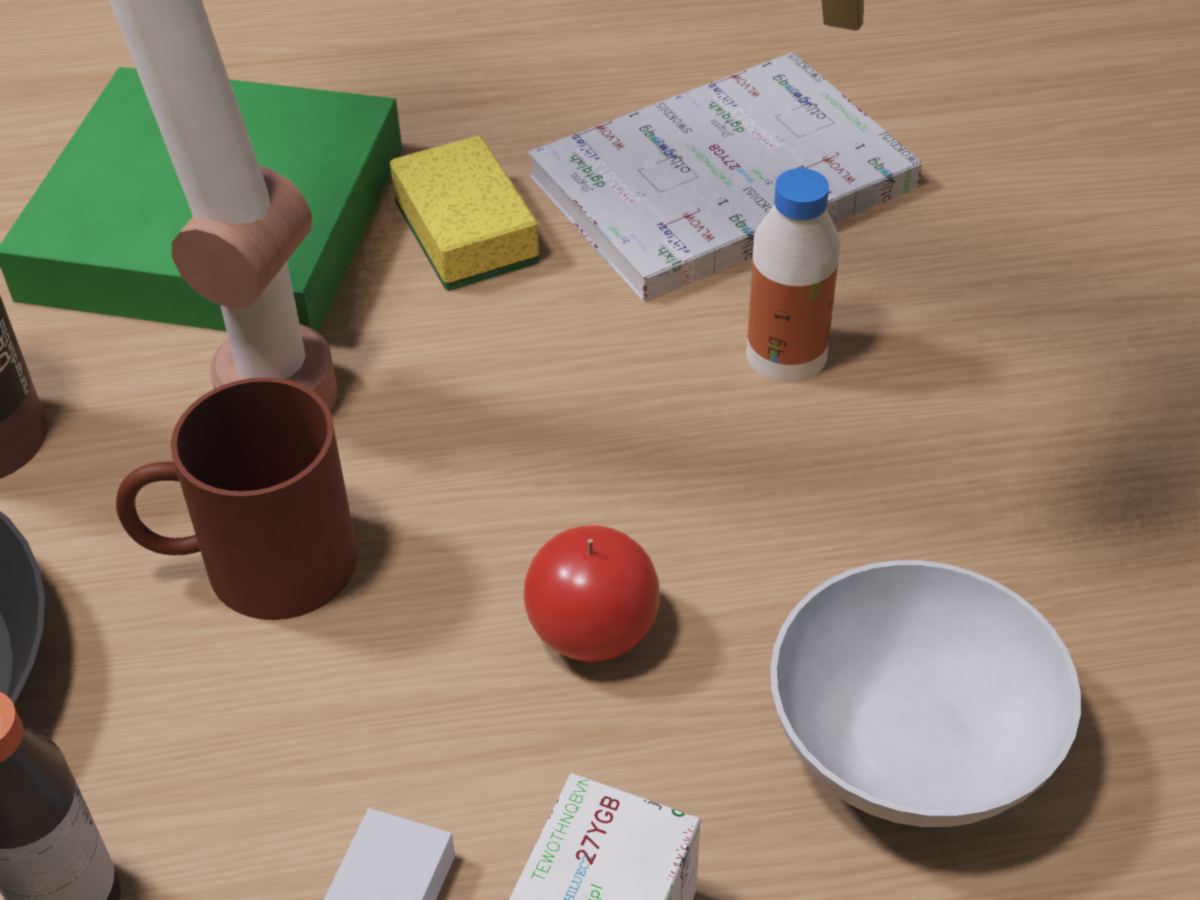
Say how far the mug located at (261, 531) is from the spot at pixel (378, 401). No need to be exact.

183mm

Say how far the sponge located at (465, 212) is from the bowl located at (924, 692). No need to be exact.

431mm

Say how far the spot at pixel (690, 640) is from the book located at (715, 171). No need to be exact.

370mm

